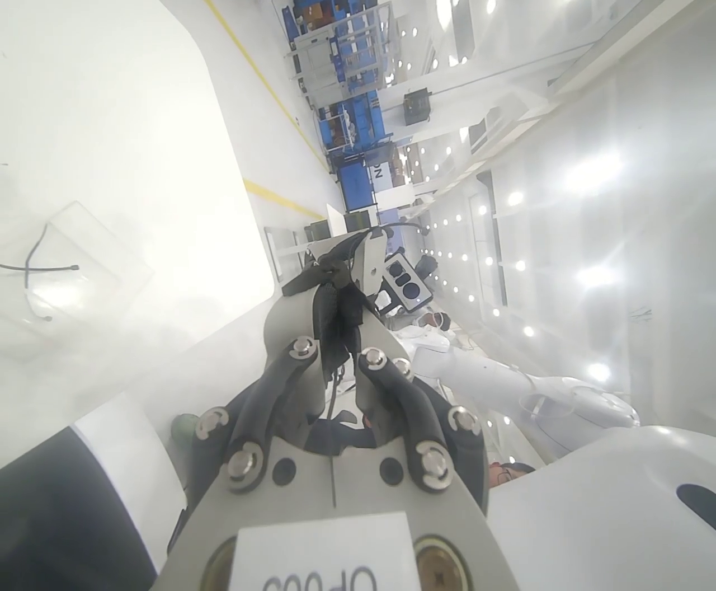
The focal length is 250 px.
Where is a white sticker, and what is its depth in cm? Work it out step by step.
Position in the image: (366, 553)
Edges: (235, 551), (413, 551)
Apparent span = 413 - 235 = 178 px
Real span: about 3.4 cm
Distance from the camera = focal length * real span / apparent span = 250 * 3.4 / 178 = 4.8 cm
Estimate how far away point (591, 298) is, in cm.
398.9
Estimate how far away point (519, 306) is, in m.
5.292
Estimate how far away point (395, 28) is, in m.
4.564
